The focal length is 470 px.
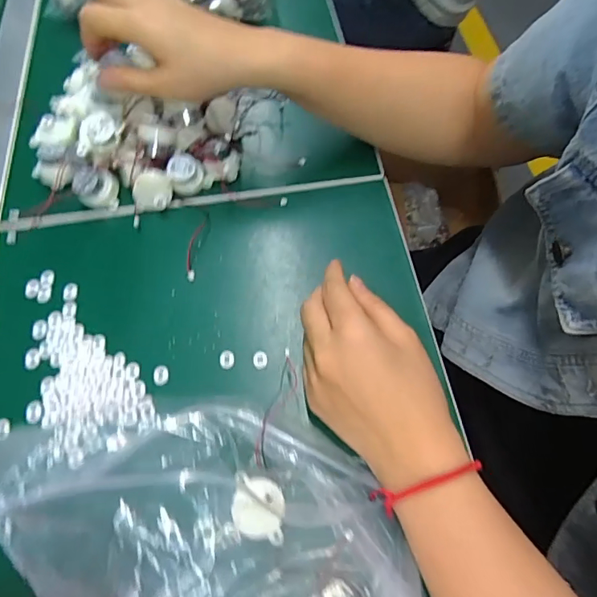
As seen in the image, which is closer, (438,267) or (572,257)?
(572,257)

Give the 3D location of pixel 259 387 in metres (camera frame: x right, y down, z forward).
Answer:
(-0.028, 0.064, 0.346)

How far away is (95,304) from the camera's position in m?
0.380

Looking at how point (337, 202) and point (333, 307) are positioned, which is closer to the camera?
point (333, 307)

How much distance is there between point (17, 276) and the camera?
391 millimetres

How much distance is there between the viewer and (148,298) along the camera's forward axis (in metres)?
0.383

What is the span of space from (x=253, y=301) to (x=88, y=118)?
0.208 meters

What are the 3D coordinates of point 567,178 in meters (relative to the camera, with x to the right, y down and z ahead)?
(0.158, -0.071, 0.269)

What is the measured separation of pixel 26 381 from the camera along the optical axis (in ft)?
1.167

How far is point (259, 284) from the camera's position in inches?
15.18

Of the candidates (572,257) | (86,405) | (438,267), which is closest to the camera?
(572,257)

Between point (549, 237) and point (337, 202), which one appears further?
point (337, 202)

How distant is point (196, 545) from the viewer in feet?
0.683

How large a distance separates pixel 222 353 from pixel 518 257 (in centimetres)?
27.9

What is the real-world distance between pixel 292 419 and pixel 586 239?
0.734 ft

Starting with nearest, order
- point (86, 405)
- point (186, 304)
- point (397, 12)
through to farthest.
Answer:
point (86, 405) < point (186, 304) < point (397, 12)

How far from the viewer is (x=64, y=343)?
363mm

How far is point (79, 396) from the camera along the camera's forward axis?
1.126 feet

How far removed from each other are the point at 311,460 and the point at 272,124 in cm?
33.2

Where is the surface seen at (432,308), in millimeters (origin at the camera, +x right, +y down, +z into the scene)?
(153, 10, 531)

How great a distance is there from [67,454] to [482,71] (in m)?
0.433

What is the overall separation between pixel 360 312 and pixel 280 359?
89 mm

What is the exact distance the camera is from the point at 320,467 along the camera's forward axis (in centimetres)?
29.8
